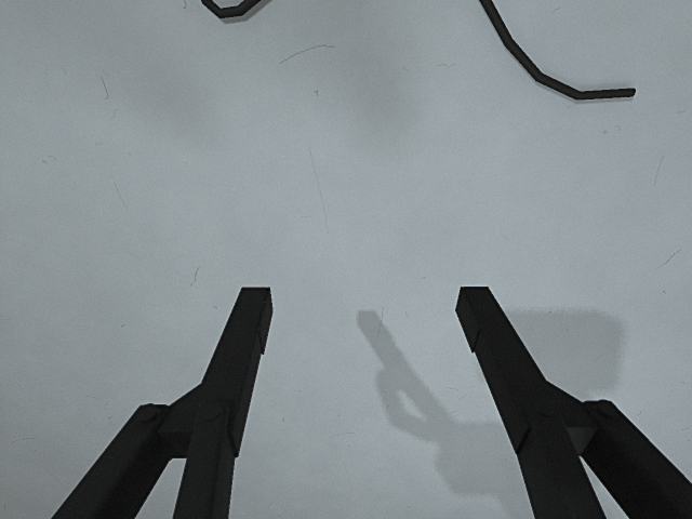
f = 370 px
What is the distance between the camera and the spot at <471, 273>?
9.1 in.
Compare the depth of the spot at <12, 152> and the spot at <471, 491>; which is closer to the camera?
The spot at <12, 152>.
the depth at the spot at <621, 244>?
8.6 in.
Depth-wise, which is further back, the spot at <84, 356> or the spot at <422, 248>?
The spot at <84, 356>.
